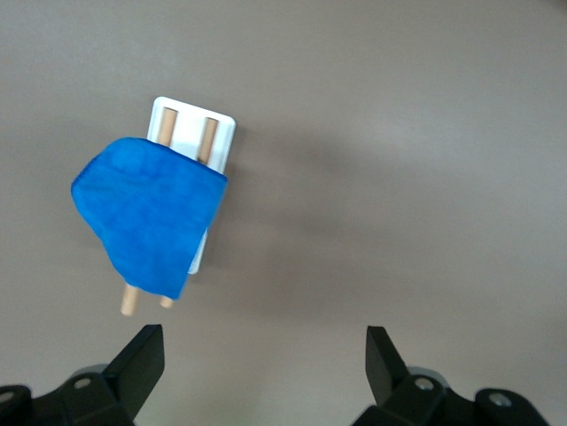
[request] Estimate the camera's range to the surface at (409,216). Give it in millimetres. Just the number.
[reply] 572
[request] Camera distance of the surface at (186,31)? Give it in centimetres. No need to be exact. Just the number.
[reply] 43
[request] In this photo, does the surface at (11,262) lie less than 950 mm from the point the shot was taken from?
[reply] Yes
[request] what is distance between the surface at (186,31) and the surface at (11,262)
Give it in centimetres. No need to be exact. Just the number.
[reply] 40
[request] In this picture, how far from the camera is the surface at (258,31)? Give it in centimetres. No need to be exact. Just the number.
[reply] 44
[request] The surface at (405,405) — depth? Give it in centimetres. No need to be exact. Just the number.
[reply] 10
